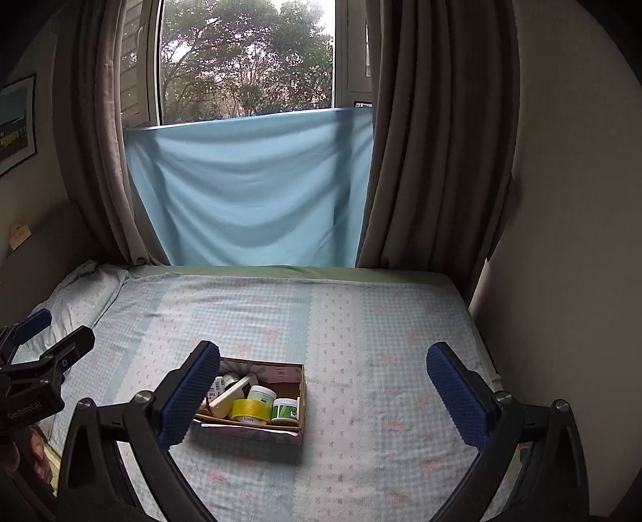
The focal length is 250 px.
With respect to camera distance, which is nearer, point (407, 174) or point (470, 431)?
point (470, 431)

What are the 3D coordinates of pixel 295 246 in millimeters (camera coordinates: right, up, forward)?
(-127, 142, 1215)

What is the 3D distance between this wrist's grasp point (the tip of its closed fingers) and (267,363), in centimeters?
49.8

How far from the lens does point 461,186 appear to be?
80.7 cm

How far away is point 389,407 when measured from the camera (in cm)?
56.1

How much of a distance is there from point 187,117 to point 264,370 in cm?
110.3

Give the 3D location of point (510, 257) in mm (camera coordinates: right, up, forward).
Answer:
(725, 66, 737)

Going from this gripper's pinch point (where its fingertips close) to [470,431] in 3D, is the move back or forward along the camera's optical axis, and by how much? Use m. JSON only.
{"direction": "back", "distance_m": 0.061}

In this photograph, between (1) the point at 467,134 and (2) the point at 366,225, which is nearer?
(1) the point at 467,134

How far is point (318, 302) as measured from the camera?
2.841ft

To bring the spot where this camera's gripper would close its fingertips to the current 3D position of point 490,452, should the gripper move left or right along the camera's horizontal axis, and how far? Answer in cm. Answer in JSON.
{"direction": "right", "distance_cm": 5.0}

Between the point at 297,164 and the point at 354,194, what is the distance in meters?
0.28

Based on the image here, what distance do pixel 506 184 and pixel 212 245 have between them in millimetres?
1387

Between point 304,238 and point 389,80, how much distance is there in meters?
0.81

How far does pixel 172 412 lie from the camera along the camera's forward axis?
2.66 inches

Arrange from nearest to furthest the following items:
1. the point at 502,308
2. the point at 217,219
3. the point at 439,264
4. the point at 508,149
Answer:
the point at 508,149 → the point at 502,308 → the point at 439,264 → the point at 217,219

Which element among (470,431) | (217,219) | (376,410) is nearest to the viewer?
(470,431)

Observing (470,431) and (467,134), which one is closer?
(470,431)

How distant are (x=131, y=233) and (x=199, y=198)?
0.39 metres

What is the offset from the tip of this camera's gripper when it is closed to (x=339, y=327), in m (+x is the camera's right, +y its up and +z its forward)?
(0.057, -0.132, 0.645)

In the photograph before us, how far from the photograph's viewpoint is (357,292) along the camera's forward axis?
0.89m

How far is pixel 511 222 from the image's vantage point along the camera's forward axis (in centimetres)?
72.2

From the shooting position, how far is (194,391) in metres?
0.09

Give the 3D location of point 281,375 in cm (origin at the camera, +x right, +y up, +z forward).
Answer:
(-10.4, -25.8, 59.3)

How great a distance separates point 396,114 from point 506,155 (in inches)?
16.96

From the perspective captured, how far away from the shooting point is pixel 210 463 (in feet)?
1.38

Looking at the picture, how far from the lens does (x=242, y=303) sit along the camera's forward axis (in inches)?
33.76
